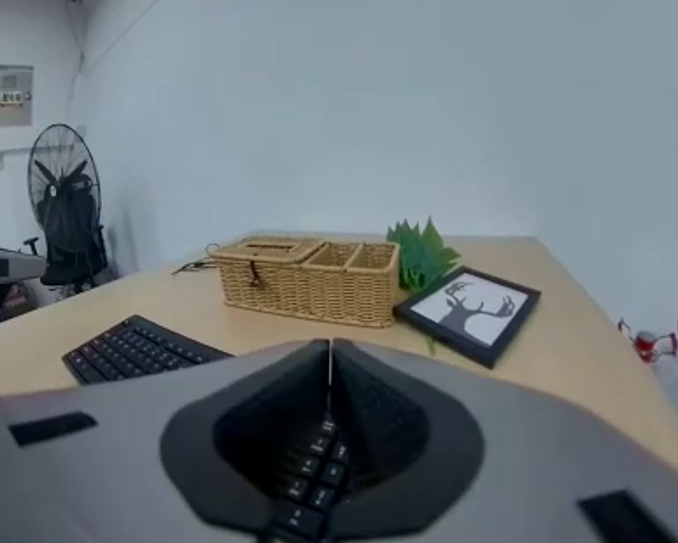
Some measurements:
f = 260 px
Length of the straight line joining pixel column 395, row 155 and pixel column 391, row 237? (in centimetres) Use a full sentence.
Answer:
The distance of pixel column 395, row 155 from pixel column 391, row 237 is about 37.9 centimeters.
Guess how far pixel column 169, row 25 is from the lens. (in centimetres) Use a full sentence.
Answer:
The camera depth at pixel column 169, row 25 is 83.8 centimeters.
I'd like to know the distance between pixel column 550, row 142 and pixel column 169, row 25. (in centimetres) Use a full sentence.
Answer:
Measured in 3D, the distance from pixel column 550, row 142 to pixel column 169, row 25 is 177.6 centimeters.
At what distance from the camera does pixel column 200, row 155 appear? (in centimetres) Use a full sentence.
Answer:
Pixel column 200, row 155 lies at roughly 104.3 centimeters from the camera.
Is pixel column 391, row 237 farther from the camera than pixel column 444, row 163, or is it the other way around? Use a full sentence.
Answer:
Between pixel column 391, row 237 and pixel column 444, row 163, the one lying at greater depth is pixel column 444, row 163.
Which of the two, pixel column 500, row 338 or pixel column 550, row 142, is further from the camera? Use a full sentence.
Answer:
Of the pair pixel column 500, row 338 and pixel column 550, row 142, the one farther out is pixel column 550, row 142.
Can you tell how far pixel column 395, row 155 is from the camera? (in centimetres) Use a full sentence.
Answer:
Pixel column 395, row 155 is at a depth of 73.4 centimeters.
